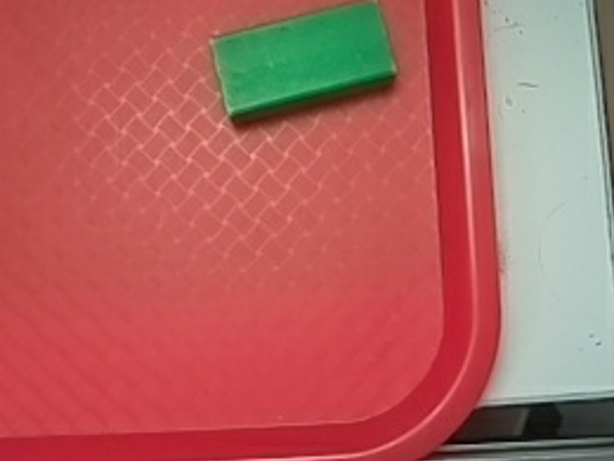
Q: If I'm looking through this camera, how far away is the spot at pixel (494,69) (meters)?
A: The spot at pixel (494,69) sits about 0.298 meters away.
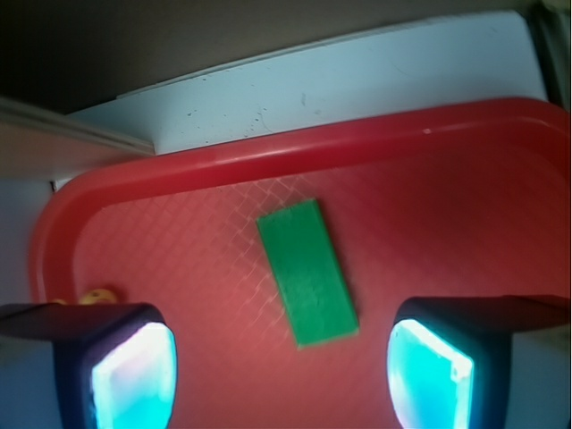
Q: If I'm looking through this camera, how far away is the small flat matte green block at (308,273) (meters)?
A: The small flat matte green block at (308,273) sits about 0.138 meters away.
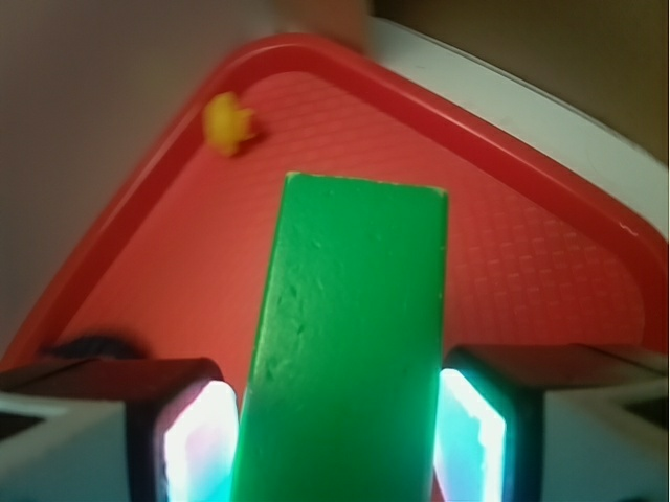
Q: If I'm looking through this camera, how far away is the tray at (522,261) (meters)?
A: The tray at (522,261) sits about 0.179 meters away.
